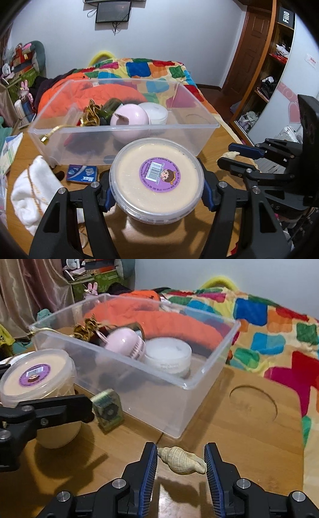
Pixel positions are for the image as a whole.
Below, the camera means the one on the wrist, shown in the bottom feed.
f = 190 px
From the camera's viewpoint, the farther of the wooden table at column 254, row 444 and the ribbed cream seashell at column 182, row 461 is the wooden table.
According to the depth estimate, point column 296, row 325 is 53.2 cm from the camera.
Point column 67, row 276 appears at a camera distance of 151.1 cm.
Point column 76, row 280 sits 150.0 cm from the camera.
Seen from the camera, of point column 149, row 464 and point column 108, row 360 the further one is point column 108, row 360.
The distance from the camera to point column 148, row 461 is 9.1 cm.
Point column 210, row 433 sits 18.4 cm from the camera.
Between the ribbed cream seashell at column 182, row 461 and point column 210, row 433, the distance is 8.6 cm.
